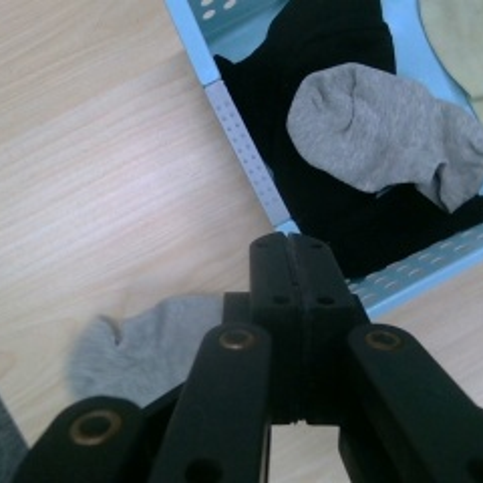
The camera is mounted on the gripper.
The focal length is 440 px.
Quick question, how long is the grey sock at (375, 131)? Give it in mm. Around 135mm, longest side.
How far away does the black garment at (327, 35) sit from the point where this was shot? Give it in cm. About 28.1cm from the camera.
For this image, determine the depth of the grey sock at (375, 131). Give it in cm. It's 28.0cm away.
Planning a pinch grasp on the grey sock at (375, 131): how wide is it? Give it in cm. About 7.8cm across.
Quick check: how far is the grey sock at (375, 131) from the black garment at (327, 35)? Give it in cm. It comes to 7.0cm.
